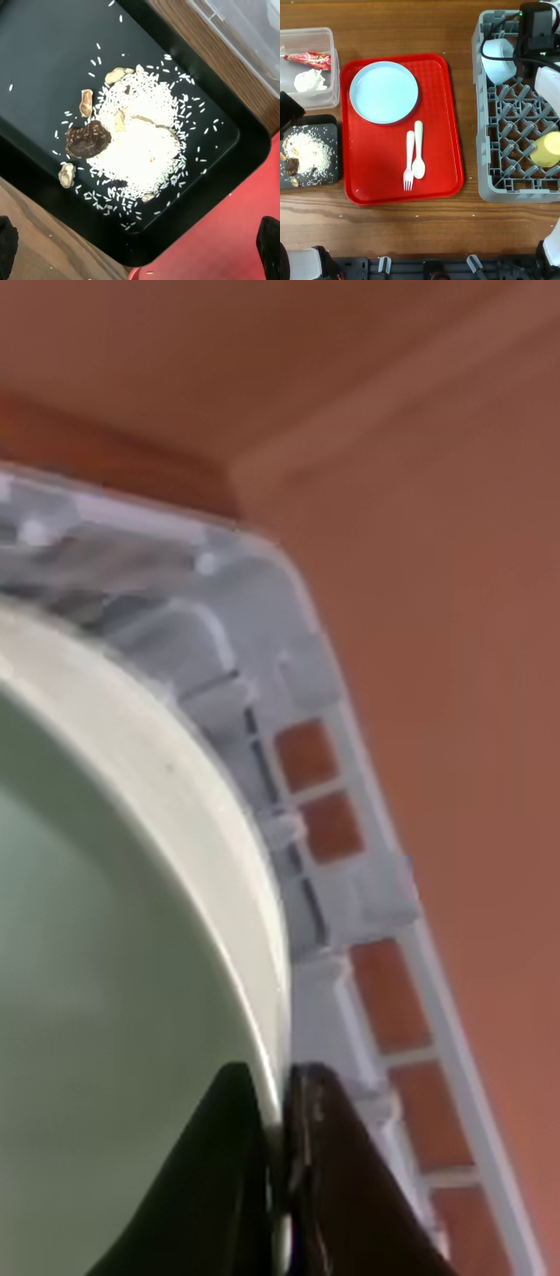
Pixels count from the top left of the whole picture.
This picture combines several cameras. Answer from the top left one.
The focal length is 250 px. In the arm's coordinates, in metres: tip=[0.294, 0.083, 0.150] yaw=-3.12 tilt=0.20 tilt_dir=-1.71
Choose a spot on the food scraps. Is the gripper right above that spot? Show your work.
Food scraps: pixel (137, 148)
Spot straight below the gripper: (131, 135)
Offset right in the image ≈ 0.006 m
Offset up in the image ≈ -0.013 m
Image right, in the arm's axes = (cos(yaw), sin(yaw)) = (cos(-3.12), sin(-3.12)) = (-1.000, -0.022)
Image up, in the arm's axes = (-sin(yaw), cos(yaw)) = (0.022, -1.000)
Move = offset right · image right + offset up · image up = 0.006 · (-1.000, -0.022) + (-0.013) · (0.022, -1.000) = (-0.006, 0.013) m
Goal = tip + move = (0.294, 0.083) + (-0.006, 0.013) = (0.288, 0.096) m
Length of the move = √((-0.006)² + 0.013²) = 0.014 m
Lined up (within 0.02 m)? 0.014 < 0.02, so yes
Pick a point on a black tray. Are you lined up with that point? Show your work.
Black tray: pixel (5, 70)
Spot straight below the gripper: (131, 135)
Offset right in the image ≈ -0.116 m
Offset up in the image ≈ 0.060 m
Image right, in the arm's axes = (cos(yaw), sin(yaw)) = (cos(-3.12), sin(-3.12)) = (-1.000, -0.022)
Image up, in the arm's axes = (-sin(yaw), cos(yaw)) = (0.022, -1.000)
Move = offset right · image right + offset up · image up = -0.116 · (-1.000, -0.022) + 0.060 · (0.022, -1.000) = (0.117, -0.057) m
Goal = tip + move = (0.294, 0.083) + (0.117, -0.057) = (0.411, 0.026) m
Length of the move = √(0.117² + (-0.057)²) = 0.130 m
Lined up (within 0.02 m)? 0.130 ≥ 0.02, so no
